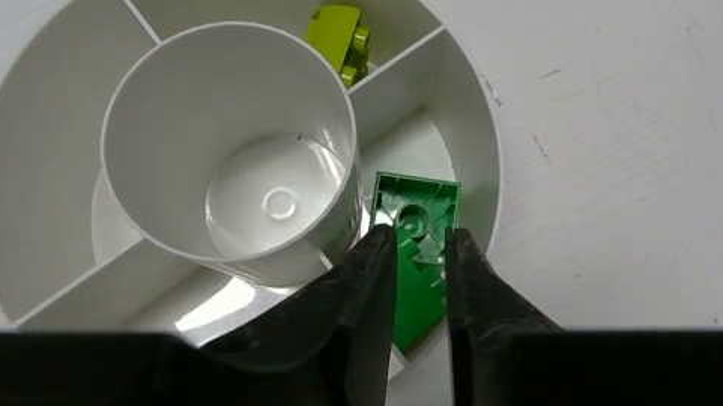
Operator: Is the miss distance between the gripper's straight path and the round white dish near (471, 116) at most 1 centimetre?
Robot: no
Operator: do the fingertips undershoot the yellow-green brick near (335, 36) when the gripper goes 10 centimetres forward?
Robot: no
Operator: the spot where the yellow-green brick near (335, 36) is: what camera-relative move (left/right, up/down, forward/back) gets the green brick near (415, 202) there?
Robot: left by 2.6 centimetres, then up by 5.7 centimetres, then back by 1.8 centimetres
